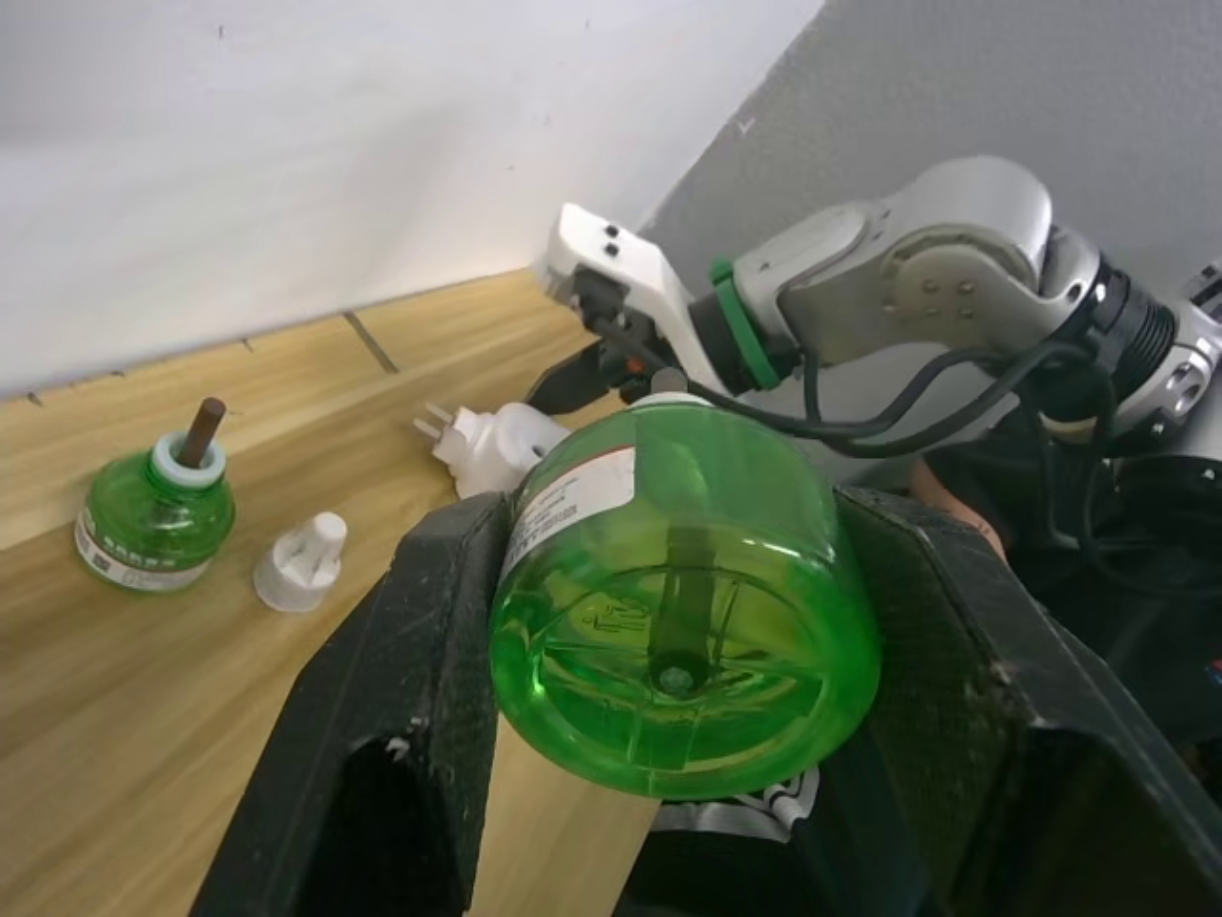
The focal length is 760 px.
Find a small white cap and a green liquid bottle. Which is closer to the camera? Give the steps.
Small white cap: at (294, 574), depth: about 27.2 cm
Green liquid bottle: at (684, 639), depth: about 8.0 cm
Comparison: 8.0 < 27.2
Closer: green liquid bottle
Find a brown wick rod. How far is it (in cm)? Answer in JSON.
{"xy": [210, 411], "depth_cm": 22.5}
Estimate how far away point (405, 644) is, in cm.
6.5
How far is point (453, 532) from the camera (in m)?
0.082
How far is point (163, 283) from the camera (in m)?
0.294
